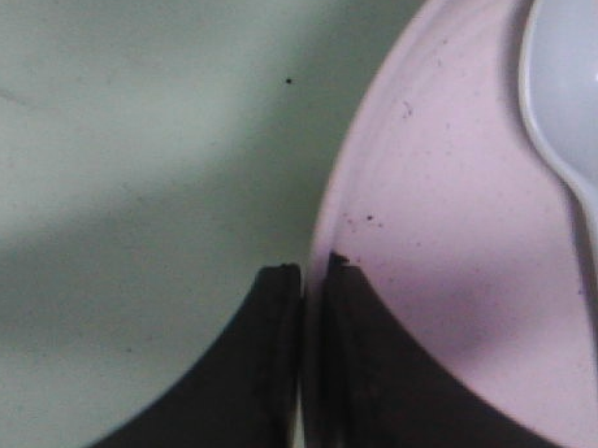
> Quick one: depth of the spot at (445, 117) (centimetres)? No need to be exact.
16 cm
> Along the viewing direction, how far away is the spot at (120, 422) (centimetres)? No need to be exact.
16 cm
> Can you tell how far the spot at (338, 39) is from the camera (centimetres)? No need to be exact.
18 cm
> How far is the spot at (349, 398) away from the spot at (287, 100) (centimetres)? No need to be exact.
11 cm
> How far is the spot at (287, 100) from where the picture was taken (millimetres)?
177 mm
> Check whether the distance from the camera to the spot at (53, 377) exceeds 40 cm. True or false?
false
